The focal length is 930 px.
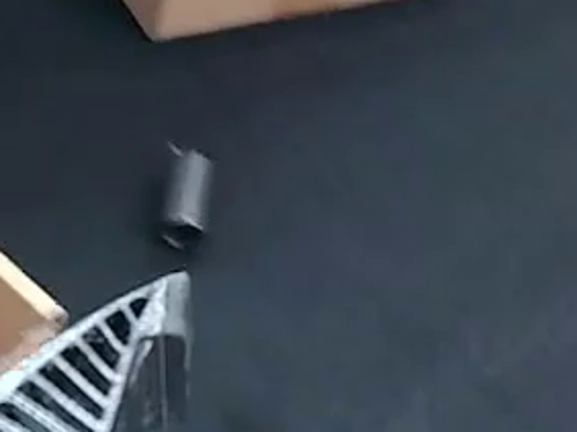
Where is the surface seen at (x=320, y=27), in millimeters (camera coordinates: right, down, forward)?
(17, -98, 480)

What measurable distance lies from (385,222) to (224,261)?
0.267ft

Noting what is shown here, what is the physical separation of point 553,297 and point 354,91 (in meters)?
0.13

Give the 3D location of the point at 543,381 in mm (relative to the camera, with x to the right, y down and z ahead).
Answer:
(104, 68, 389)

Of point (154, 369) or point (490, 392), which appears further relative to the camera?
point (490, 392)

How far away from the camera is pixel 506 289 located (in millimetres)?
411

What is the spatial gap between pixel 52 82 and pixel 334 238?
5.46 inches

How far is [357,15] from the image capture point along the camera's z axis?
0.50 m

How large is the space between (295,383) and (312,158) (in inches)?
4.40

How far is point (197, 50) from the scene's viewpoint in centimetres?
43.9

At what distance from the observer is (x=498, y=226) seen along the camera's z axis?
0.43m

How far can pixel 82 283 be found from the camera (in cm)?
34.4

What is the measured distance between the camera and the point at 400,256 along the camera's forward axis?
402 mm

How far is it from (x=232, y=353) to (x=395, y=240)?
9.8 centimetres

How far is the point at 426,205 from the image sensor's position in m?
0.43

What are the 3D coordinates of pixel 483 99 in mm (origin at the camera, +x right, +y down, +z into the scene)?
(102, -61, 486)

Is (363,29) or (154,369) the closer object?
(154,369)

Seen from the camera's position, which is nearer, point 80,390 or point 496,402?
point 80,390

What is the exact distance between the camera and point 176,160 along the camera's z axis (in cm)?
38.3

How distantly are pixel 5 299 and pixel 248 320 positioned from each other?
3.69 inches

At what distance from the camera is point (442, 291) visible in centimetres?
39.9
